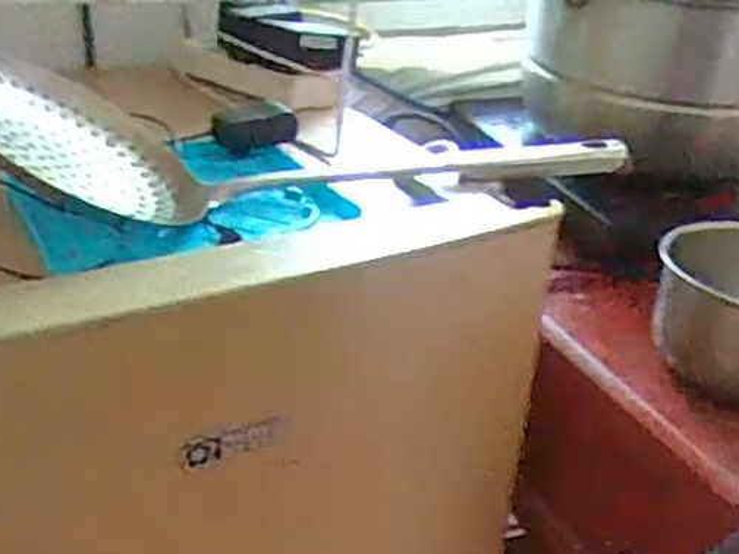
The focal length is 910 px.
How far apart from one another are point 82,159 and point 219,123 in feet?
0.357

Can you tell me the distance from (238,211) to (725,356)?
1.113 ft

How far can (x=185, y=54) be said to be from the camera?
790 mm

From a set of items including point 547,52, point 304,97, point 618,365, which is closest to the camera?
point 618,365

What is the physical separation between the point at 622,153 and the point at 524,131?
1.099ft

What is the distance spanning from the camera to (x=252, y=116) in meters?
0.623

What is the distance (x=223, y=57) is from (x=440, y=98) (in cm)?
34.2

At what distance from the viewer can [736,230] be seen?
2.321 feet

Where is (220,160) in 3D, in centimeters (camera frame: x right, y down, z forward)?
(-10.1, -7.9, 61.5)

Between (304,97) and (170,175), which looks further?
(304,97)

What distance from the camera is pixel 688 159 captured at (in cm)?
82.5

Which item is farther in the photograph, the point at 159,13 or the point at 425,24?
the point at 425,24

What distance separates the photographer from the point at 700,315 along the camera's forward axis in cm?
64.1

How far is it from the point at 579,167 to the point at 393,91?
416 mm

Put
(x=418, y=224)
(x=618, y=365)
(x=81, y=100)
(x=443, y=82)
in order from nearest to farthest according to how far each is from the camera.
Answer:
1. (x=418, y=224)
2. (x=81, y=100)
3. (x=618, y=365)
4. (x=443, y=82)

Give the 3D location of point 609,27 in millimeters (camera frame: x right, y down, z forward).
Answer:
(211, -220, 806)

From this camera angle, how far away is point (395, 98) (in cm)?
102.1

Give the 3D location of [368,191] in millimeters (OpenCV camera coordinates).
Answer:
(-1, -53, 560)

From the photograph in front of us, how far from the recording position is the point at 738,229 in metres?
0.709

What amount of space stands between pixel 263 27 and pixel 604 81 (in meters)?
0.331

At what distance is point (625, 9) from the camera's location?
0.775 meters

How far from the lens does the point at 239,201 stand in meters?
0.555

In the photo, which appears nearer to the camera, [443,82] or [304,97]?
[304,97]
